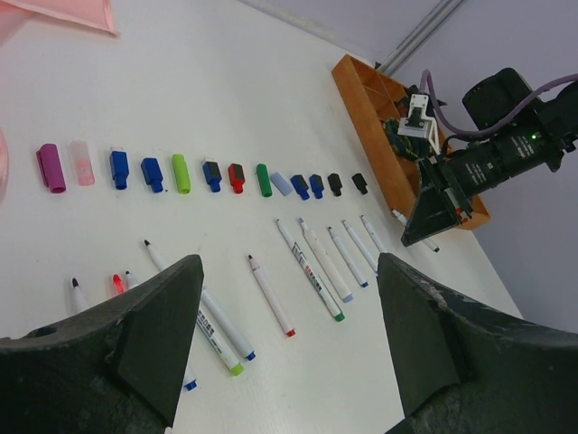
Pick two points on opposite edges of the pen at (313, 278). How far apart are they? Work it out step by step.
Physical size ~ 13.0 cm
Edges: (276, 219), (341, 320)
Size in pixels = sqrt((341 - 276)**2 + (320 - 219)**2) = 120 px
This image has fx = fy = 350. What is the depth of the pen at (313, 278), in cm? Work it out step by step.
Depth = focal length * physical size / size in pixels = 350 * 13.0 / 120 = 37.9 cm
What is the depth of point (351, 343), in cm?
37.5
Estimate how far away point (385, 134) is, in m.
0.592
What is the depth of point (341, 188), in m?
0.519
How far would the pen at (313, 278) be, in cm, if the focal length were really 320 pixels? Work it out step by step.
Depth = focal length * physical size / size in pixels = 320 * 13.0 / 120 = 34.7 cm
